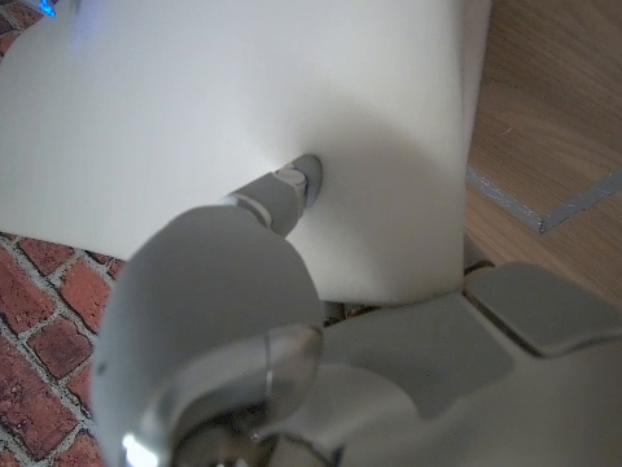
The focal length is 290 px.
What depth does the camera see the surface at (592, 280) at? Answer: In camera coordinates, the surface at (592, 280) has a depth of 12.6 in.
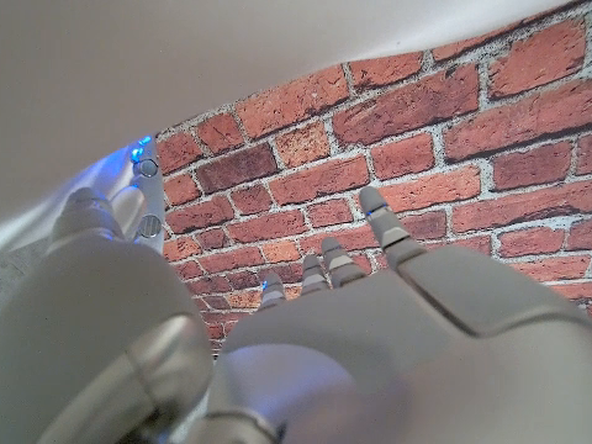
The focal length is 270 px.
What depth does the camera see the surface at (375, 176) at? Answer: In camera coordinates, the surface at (375, 176) has a depth of 18.8 in.
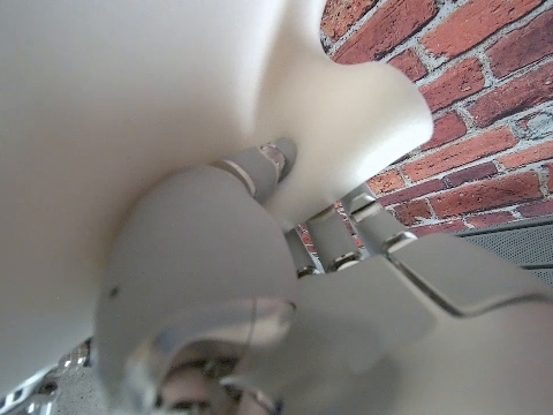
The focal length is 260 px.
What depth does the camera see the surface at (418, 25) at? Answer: In camera coordinates, the surface at (418, 25) has a depth of 15.0 in.
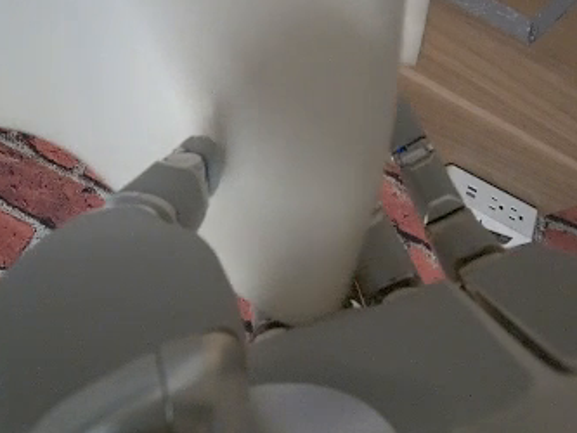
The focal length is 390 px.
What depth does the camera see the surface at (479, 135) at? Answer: In camera coordinates, the surface at (479, 135) has a depth of 18.2 in.
